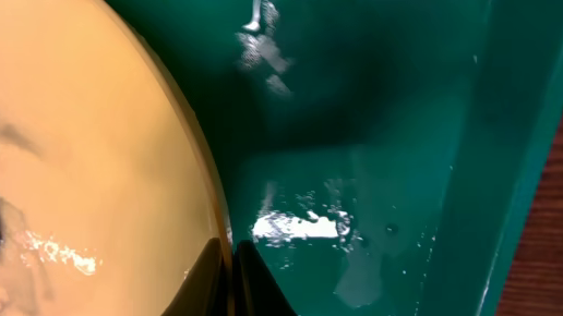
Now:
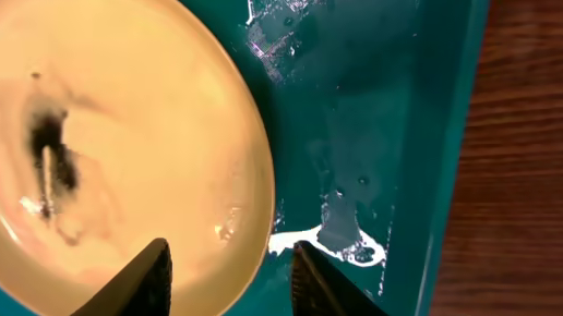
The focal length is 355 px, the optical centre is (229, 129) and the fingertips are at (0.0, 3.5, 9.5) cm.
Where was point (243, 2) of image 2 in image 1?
[248, 2]
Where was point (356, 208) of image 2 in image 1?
[381, 262]
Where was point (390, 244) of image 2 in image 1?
[420, 304]
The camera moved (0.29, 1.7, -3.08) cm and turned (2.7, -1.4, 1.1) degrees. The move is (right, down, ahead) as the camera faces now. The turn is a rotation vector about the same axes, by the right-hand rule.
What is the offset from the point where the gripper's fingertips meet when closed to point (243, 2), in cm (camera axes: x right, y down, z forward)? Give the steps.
Match in image 1: (248, 2)
Lens distortion: small
Without the rotation = (248, 2) rotated by (-2.7, 1.4, -1.1) degrees = (254, 20)
Shift in y = 20 - 2 = 18 px
Pixels from centre = 20 - 129 = -109 px
Depth = (focal length · move down - pixels from centre · move ahead) / shift = (355 · 1.7 - (-109) · (-3.08)) / 18 = (603.5 - 335.72) / 18 = 267.78 / 18 = 14.9 cm
Right of the camera = (x - centre x) · depth / focal length = (243 - 229) · 14.9 / 355 = 0.6 cm
Down from the camera = (y - centre y) · depth / focal length = (2 - 129) · 14.9 / 355 = -5.3 cm
From the fingertips = (right, down, depth) - fingertips = (0.6, -5.3, 14.9) - (0.0, 3.5, 9.5) = (0.6, -8.8, 5.4) cm
If I closed now, would that point be between the fingertips? no
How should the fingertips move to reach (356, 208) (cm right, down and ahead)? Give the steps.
Match in image 1: (381, 262)
Lens distortion: small
Without the rotation = (381, 262) rotated by (-2.7, 1.4, -1.1) degrees = (397, 280)
Shift in y = 280 - 208 = 72 px
Pixels from centre = 280 - 129 = 151 px
Depth = (focal length · move down - pixels from centre · move ahead) / shift = (355 · 1.7 - 151 · (-3.08)) / 72 = (603.5 - (-465.08)) / 72 = 1068.58 / 72 = 14.8 cm
Right of the camera = (x - centre x) · depth / focal length = (356 - 229) · 14.8 / 355 = 5.3 cm
Down from the camera = (y - centre y) · depth / focal length = (208 - 129) · 14.8 / 355 = 3.3 cm
From the fingertips = (right, down, depth) - fingertips = (5.3, 3.3, 14.8) - (0.0, 3.5, 9.5) = (5.3, -0.2, 5.3) cm
If I closed now, would that point be between the fingertips? no
